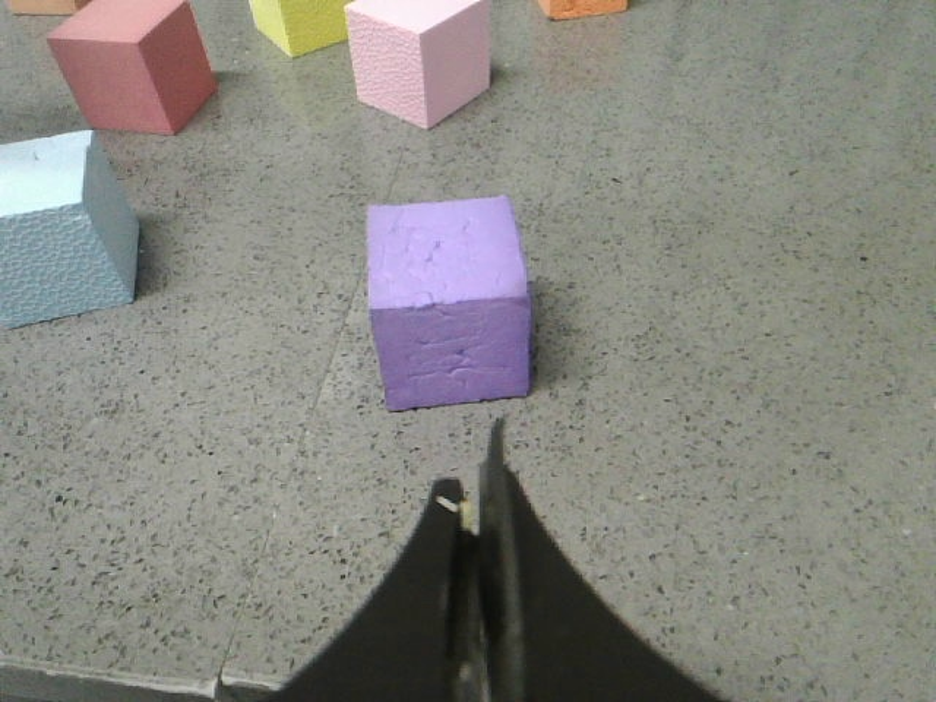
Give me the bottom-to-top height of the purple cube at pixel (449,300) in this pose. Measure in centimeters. Approx. 6.0 centimeters.
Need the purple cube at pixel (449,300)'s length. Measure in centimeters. Approx. 8.1 centimeters.
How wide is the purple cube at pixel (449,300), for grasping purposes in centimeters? Approx. 5.6 centimeters.
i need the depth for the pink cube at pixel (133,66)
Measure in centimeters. Approx. 41.8 centimeters.
